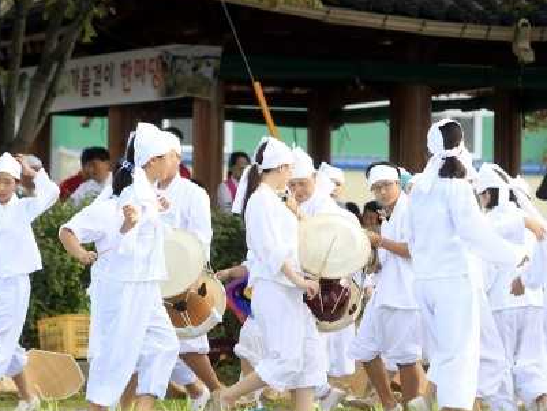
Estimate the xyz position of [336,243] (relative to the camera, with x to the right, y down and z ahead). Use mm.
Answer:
(339, 206, 14529)

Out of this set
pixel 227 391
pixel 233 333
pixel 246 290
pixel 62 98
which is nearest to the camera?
pixel 227 391

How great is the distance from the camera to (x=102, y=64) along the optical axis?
92.8ft

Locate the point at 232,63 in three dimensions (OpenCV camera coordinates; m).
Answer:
(-0.40, -1.37, 26.11)

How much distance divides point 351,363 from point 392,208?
1991 mm

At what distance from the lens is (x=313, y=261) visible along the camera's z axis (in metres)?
14.5

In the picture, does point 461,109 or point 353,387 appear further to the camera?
point 461,109

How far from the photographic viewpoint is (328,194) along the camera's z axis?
54.0ft

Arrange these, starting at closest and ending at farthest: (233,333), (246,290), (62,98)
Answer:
(246,290), (233,333), (62,98)

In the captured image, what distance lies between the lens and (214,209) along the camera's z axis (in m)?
22.6

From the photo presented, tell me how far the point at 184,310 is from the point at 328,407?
1.15m

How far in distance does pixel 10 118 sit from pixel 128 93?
512 cm

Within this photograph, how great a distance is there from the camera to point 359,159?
60.4 m

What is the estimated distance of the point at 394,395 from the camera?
18.3 metres

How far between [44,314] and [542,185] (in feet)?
13.0

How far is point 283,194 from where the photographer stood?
15.6m

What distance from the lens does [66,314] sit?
20.0 metres

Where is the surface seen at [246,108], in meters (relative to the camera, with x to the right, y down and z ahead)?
(-0.37, -1.31, 36.51)

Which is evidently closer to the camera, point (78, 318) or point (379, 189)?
point (379, 189)

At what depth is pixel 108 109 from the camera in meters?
30.4

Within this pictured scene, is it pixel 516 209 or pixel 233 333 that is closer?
pixel 516 209

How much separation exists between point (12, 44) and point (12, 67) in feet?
0.73

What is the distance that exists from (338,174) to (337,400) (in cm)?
251
